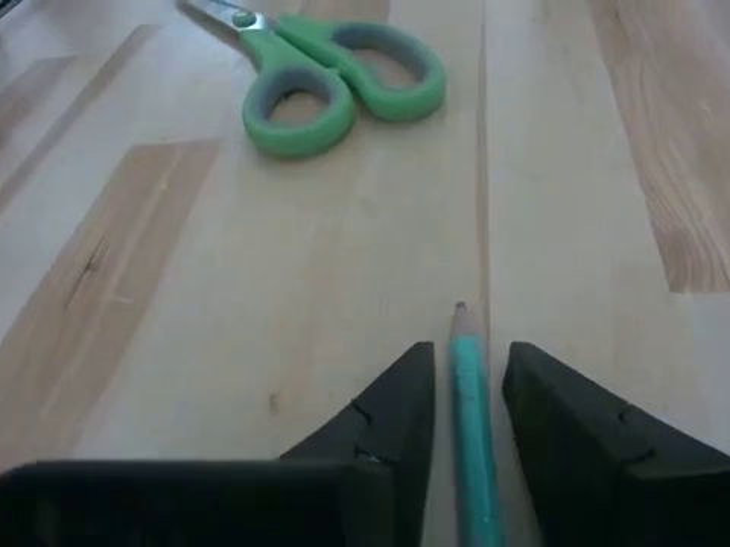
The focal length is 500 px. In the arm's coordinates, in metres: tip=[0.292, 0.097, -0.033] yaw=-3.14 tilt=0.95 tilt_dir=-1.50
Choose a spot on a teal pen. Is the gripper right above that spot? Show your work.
Teal pen: at (478, 494)
Going straight down, the gripper lands at: (474, 360)
Error right in the picture ≈ -0.001 m
Error up in the picture ≈ -0.029 m
Picture right, in the arm's axes = (cos(yaw), sin(yaw)) = (cos(-3.14), sin(-3.14)) = (-1.000, -0.002)
Picture up, in the arm's axes = (-sin(yaw), cos(yaw)) = (0.002, -1.000)
Move = error right · picture right + error up · picture up = -0.001 · (-1.000, -0.002) + (-0.029) · (0.002, -1.000) = (0.001, 0.029) m
Goal = tip + move = (0.292, 0.097) + (0.001, 0.029) = (0.293, 0.126) m
Distance to move = √(0.001² + 0.029²) = 0.029 m
Lined up (within 0.02 m)? 0.029 ≥ 0.02, so no
